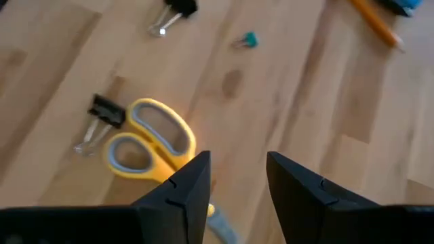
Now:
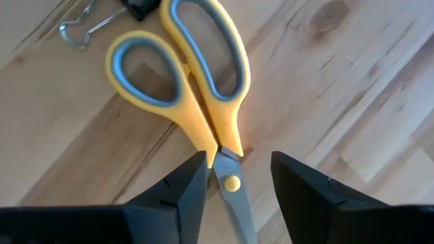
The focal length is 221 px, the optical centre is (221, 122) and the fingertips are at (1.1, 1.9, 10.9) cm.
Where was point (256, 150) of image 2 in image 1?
[218, 181]
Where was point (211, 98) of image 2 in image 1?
[172, 156]
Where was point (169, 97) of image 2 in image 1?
[146, 164]
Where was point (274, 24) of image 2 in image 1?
[197, 98]
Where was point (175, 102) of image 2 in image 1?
[150, 166]
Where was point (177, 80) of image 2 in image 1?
[148, 153]
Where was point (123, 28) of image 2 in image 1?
[111, 135]
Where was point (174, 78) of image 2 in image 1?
[146, 152]
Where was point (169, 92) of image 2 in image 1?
[145, 162]
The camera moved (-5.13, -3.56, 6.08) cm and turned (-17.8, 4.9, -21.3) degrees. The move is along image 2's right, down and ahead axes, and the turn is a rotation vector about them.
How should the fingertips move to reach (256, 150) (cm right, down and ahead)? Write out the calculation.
Same point in image 1: (218, 181)
Lens distortion: small
Corrected for the turn = (218, 181) rotated by (17.8, -4.9, 21.3) degrees = (191, 104)
Disparity in x = 191 - 256 = -65 px
Pixels from centre = 191 - 221 = -30 px
Depth = (focal length × move right - pixels from centre × move ahead) / disparity = (221 × (-5.13) - (-30) × 6.08) / (-65) = (-1133.73 - (-182.4)) / (-65) = -951.33 / (-65) = 14.6 cm
Right of the camera = (x - centre x) × depth / focal length = (256 - 221) × 14.6 / 221 = 2.3 cm
Down from the camera = (y - centre y) × depth / focal length = (150 - 122) × 14.6 / 221 = 1.8 cm
Offset = (right, down, depth) - fingertips = (2.3, 1.8, 14.6) - (1.1, 1.9, 10.9) = (1.2, -0.1, 3.7) cm
Would the fingertips close on that exact spot? no
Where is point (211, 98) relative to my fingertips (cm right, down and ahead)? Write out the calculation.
Same point in image 1: (172, 156)
Lens distortion: small
Corrected for the turn = (172, 156) rotated by (17.8, -4.9, 21.3) degrees = (155, 64)
Disparity in x = 155 - 211 = -56 px
Pixels from centre = 155 - 221 = -66 px
Depth = (focal length × move right - pixels from centre × move ahead) / disparity = (221 × (-5.13) - (-66) × 6.08) / (-56) = (-1133.73 - (-401.28)) / (-56) = -732.45 / (-56) = 13.1 cm
Right of the camera = (x - centre x) × depth / focal length = (211 - 221) × 13.1 / 221 = -0.6 cm
Down from the camera = (y - centre y) × depth / focal length = (98 - 122) × 13.1 / 221 = -1.4 cm
Offset = (right, down, depth) - fingertips = (-0.6, -1.4, 13.1) - (1.1, 1.9, 10.9) = (-1.7, -3.3, 2.2) cm
Would the fingertips close on that exact spot? no
